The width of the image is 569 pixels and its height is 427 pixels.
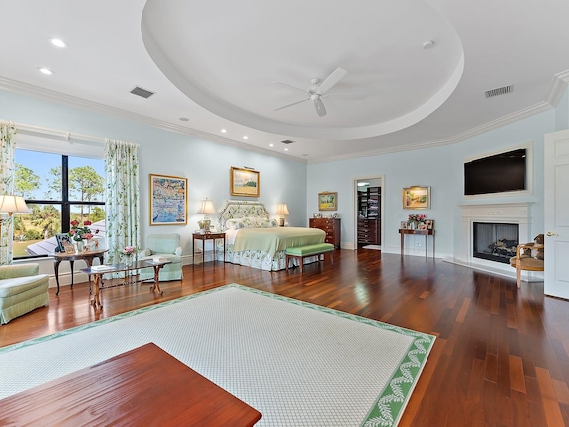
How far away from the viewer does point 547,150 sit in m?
4.01

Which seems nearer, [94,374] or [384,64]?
[94,374]

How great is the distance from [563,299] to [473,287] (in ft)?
3.22

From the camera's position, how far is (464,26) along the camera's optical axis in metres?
2.83

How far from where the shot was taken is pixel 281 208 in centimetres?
829

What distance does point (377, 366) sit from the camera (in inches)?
85.2

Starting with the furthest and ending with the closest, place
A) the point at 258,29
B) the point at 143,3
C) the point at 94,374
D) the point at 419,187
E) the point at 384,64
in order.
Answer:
the point at 419,187 > the point at 384,64 > the point at 258,29 > the point at 143,3 > the point at 94,374

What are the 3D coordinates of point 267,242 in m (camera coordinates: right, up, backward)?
(-0.36, -0.61, -5.62)

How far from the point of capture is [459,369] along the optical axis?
2129 millimetres

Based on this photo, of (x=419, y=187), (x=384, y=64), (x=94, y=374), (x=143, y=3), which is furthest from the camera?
(x=419, y=187)

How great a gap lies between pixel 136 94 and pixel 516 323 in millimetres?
5923

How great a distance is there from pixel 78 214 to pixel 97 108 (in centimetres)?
194

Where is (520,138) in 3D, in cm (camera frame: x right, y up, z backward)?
(444, 142, -527)

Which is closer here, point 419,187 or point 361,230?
point 419,187

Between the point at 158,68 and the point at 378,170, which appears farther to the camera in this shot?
the point at 378,170

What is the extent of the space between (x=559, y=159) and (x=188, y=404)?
524 cm

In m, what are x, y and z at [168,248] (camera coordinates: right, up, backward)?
(-2.15, -0.65, -4.96)

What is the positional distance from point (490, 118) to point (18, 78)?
26.4 ft

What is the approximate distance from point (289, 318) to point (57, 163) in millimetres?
4752

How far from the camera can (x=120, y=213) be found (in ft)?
16.3

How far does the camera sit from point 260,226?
7.36 metres

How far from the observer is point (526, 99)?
15.1ft

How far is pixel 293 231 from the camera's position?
6.22 meters
